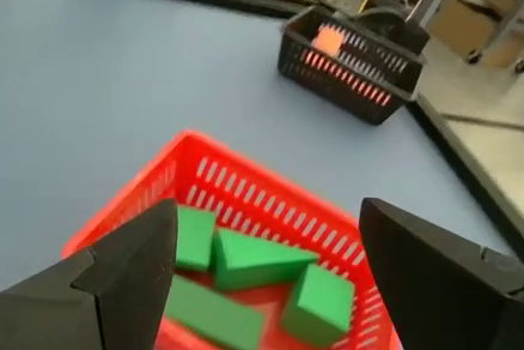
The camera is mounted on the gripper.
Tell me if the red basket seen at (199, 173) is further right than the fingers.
No

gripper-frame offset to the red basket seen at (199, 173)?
3.1 cm to the left, 4.9 cm down and 13.6 cm forward

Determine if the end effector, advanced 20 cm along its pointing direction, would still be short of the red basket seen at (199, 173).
No

